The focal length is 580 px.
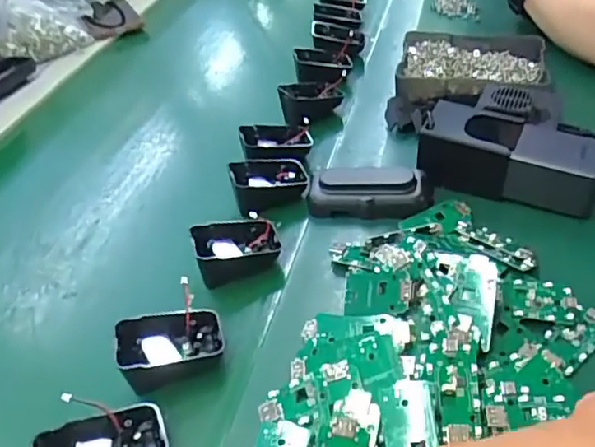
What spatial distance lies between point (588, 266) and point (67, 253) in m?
0.440

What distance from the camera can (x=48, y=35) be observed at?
85.6cm

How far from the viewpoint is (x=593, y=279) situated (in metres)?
0.421

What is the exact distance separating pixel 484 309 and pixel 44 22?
0.756m

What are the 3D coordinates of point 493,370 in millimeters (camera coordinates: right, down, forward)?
(128, 96, 371)

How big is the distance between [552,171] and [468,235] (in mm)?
89

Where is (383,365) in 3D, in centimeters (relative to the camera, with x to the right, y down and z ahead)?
(5.3, 8.7, 35.9)

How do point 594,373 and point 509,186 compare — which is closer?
point 594,373

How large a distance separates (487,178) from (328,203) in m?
0.141

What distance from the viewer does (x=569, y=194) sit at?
45.6 cm

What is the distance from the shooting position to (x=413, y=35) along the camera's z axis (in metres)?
0.675

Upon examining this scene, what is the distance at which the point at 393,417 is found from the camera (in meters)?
0.340

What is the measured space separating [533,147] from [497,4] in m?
0.442

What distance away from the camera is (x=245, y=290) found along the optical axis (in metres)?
0.486

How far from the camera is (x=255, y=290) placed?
48.8 cm

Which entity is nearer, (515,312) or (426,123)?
(515,312)

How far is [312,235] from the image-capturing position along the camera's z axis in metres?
0.501

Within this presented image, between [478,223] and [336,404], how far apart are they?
0.675ft

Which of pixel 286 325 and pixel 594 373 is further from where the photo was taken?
pixel 286 325

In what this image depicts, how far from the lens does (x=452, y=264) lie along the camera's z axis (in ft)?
1.342

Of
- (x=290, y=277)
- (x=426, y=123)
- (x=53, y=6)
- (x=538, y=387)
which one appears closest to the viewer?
(x=538, y=387)

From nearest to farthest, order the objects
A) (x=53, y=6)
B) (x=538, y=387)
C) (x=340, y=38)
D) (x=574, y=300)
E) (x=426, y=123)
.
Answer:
(x=538, y=387), (x=574, y=300), (x=426, y=123), (x=340, y=38), (x=53, y=6)

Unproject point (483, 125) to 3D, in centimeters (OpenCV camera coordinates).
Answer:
(16.5, -8.7, 49.6)
